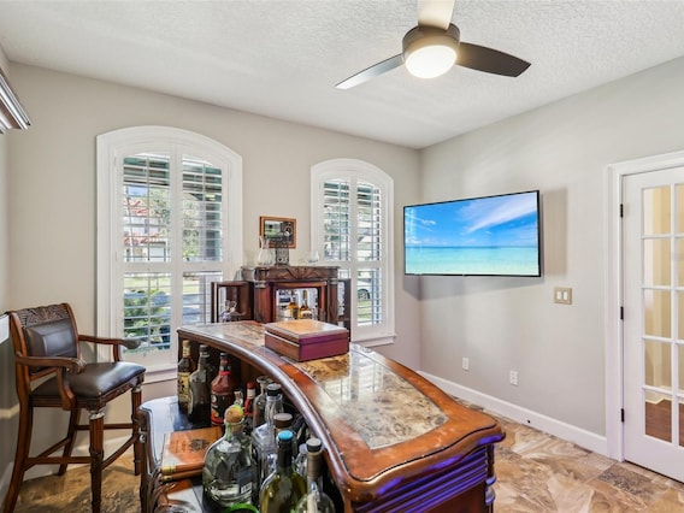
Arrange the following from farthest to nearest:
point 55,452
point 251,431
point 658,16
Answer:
1. point 55,452
2. point 658,16
3. point 251,431

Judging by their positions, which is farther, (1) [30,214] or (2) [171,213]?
(2) [171,213]

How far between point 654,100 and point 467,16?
160cm

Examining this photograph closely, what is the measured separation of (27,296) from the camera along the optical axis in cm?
247

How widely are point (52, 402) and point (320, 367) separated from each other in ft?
6.45

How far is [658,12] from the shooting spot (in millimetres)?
2088

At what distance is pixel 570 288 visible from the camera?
3154 mm

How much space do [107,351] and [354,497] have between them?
9.01ft

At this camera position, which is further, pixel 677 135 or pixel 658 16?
pixel 677 135

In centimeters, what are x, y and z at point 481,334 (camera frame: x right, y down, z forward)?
(137, 77, 386)

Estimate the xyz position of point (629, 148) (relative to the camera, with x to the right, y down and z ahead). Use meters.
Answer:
(2.04, -0.77, 2.80)

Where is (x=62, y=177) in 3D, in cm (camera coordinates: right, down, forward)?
(-196, -55, 260)

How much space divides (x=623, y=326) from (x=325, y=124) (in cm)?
296

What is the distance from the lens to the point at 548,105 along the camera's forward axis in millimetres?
3281

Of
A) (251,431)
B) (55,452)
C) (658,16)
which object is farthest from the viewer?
(55,452)

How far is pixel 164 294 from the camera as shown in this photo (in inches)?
116

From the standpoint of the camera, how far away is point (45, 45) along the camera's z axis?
7.40 ft

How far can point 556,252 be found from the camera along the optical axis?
3.25 m

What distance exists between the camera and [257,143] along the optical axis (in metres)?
3.43

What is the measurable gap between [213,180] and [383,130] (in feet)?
5.82

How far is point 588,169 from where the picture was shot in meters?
3.03

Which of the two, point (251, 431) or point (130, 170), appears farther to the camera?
point (130, 170)

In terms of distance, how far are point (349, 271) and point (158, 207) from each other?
76.3 inches
